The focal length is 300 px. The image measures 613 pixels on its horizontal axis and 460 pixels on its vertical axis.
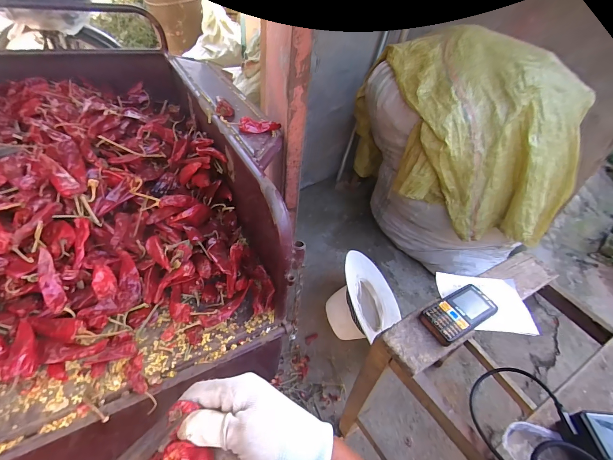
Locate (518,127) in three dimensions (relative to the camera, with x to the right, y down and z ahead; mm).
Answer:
(524, -252, 737)

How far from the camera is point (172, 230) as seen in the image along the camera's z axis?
0.54 metres

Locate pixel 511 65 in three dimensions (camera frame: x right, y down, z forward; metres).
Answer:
(0.505, -0.406, 0.736)

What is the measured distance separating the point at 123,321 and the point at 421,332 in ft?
1.48

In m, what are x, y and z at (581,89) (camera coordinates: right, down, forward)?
(0.744, -0.379, 0.808)

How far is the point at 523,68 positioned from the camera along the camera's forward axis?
2.400 ft

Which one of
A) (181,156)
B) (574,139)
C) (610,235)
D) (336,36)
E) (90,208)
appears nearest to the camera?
(90,208)

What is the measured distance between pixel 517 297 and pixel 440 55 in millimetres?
648

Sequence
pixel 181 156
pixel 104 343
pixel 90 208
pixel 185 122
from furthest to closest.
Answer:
1. pixel 185 122
2. pixel 181 156
3. pixel 90 208
4. pixel 104 343

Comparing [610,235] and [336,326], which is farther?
[610,235]

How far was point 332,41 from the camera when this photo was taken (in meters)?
1.05

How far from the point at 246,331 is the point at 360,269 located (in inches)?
19.71

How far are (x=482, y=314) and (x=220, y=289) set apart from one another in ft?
1.36

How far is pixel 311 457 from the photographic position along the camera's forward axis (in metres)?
0.23

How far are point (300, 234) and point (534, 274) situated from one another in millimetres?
840

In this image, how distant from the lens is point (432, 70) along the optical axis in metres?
0.79

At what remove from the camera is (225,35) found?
191.4 cm

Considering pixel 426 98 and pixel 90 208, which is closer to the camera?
pixel 90 208

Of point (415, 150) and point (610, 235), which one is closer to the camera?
point (415, 150)

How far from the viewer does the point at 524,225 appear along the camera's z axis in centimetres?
79.1

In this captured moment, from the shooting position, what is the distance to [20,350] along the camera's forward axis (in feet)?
1.25

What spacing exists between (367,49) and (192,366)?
1221 millimetres

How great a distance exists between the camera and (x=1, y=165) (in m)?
0.46
